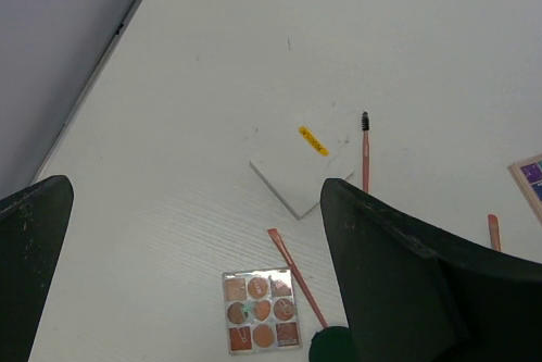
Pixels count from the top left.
**Question:** If the screen darkens row by row starting at the bottom, which of the brush pencil near 365,153 or the pink pencil near 298,278 goes dark first?
**Answer:** the pink pencil

**Question:** Suppose a grasp at the current spot misses the brown eyeshadow palette near 261,311. Seen from the camera, which side of the brown eyeshadow palette near 261,311 did the empty grasp land on, right or left?
**Answer:** left

**Question:** If rows were numbered upward starting from the bottom edge, which of the brush pencil near 365,153 or the pink pencil near 298,278 would be in a higher-numbered row?
**Answer:** the brush pencil

**Question:** If the brush pencil near 365,153 were shoved sideways into the brown eyeshadow palette near 261,311, which side of the brush pencil near 365,153 would take the hit, left or right, as the camera sees it?
**Answer:** left

